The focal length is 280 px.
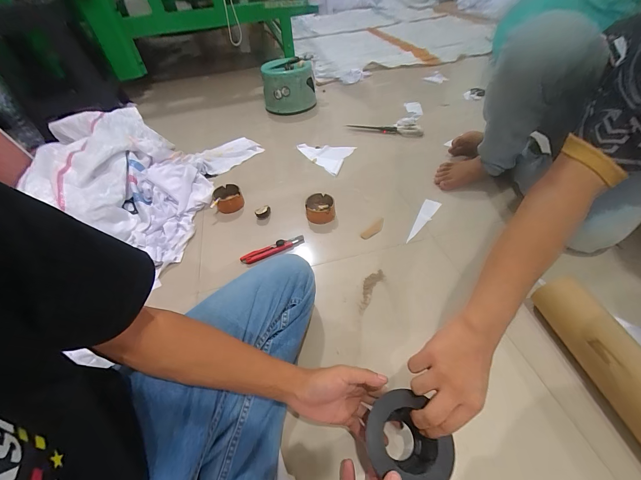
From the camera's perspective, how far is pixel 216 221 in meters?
0.840

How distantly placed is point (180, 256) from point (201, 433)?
48.2 cm

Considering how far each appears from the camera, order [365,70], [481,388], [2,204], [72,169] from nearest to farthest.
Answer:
[481,388] < [72,169] < [2,204] < [365,70]

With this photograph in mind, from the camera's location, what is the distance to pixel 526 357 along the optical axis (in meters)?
0.488

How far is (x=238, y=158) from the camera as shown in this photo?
42.05 inches

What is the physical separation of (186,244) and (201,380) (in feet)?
1.600

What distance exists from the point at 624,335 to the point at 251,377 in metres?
0.563

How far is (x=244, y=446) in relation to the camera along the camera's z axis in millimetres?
396

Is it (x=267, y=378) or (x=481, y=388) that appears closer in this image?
(x=481, y=388)

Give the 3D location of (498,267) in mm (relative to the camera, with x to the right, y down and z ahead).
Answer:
(250, 38, 390)

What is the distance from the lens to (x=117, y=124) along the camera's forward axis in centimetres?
102.4

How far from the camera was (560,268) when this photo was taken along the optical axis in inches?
25.04

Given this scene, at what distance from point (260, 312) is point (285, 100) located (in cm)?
114.4

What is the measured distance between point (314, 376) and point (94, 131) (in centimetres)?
103.4

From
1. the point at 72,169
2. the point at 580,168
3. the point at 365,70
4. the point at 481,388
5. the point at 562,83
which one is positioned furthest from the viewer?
the point at 365,70

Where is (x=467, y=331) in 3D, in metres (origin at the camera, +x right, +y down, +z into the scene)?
(0.192, 0.119, 0.362)

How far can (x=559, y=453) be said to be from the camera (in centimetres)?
40.9

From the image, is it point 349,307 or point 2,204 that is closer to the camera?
point 349,307

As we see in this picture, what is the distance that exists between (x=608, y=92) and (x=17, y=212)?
1719 millimetres

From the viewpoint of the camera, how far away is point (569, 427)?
1.401 feet

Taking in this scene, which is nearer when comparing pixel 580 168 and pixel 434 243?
pixel 580 168

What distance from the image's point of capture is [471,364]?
1.112 ft

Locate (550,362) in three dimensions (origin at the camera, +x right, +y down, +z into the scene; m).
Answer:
(0.401, 0.214, 0.485)
